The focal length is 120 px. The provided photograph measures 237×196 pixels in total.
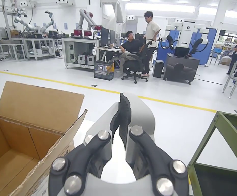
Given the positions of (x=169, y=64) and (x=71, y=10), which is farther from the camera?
(x=71, y=10)

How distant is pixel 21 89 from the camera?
389 mm

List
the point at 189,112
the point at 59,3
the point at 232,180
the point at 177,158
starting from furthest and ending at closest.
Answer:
the point at 59,3 > the point at 189,112 > the point at 177,158 > the point at 232,180

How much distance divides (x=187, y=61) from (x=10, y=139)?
3.760 m

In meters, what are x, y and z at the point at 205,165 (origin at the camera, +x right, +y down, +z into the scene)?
(0.457, 0.360, 0.595)

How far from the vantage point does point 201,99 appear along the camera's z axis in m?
2.545

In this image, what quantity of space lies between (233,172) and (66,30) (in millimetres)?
7319

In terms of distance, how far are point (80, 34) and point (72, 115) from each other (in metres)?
4.014

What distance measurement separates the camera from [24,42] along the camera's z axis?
4.192 meters

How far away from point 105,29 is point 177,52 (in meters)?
2.081

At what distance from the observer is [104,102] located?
2.093 m

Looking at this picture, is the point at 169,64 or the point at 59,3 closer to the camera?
the point at 169,64

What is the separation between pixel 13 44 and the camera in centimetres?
413.1

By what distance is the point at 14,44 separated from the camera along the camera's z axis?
13.251 feet

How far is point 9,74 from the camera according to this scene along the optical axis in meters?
2.908

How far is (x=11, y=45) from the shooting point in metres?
4.032

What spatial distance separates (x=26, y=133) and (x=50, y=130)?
0.101 m

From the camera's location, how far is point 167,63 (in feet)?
11.147

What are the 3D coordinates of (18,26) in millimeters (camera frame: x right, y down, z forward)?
(-3782, -2679, 4501)

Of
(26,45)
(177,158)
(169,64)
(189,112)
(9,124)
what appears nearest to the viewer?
(9,124)

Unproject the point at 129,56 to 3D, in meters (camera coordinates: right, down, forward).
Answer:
(0.249, -1.103, 3.278)

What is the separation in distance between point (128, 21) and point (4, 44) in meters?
5.438

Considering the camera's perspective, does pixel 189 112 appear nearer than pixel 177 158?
No
